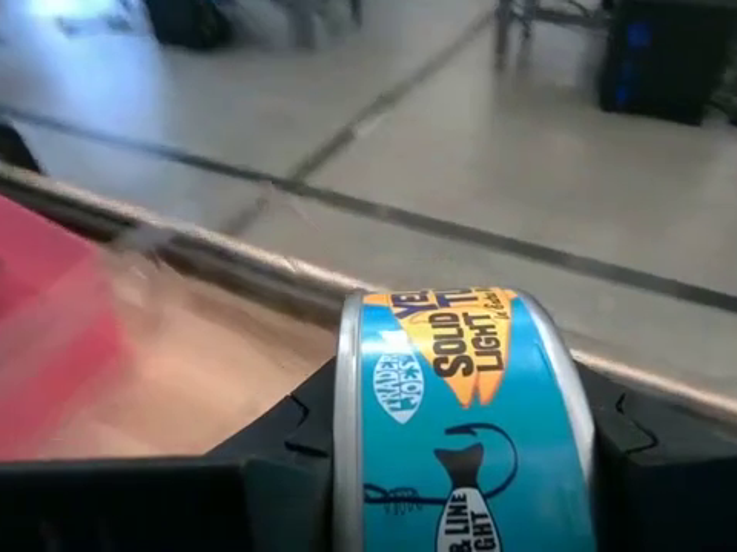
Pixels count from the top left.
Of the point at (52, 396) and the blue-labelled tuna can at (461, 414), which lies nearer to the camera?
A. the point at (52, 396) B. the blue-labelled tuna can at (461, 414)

B

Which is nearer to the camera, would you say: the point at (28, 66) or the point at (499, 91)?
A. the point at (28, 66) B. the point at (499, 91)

B

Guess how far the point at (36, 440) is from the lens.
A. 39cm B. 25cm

B

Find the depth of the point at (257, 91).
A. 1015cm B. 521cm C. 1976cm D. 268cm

D

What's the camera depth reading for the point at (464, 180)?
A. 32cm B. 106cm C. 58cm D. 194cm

D

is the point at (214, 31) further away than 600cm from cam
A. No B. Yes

A

